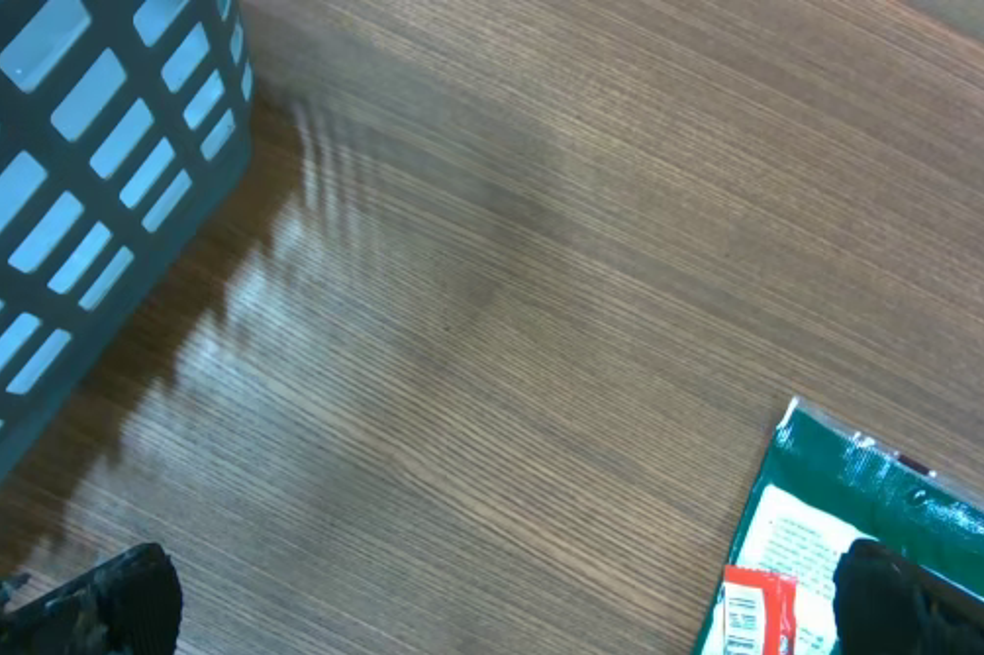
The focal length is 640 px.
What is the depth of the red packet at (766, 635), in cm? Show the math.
True span ≈ 3.2 cm
Endpoints: (723, 635), (795, 636)
Span in the image = √((795 - 723)² + (636 - 635)²) = 72 px
Distance from the camera = focal length · true span / span in the image = 640 · 3.2 / 72 = 28.4 cm
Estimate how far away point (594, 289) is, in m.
0.311
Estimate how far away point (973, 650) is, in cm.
6.8
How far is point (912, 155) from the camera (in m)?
0.351
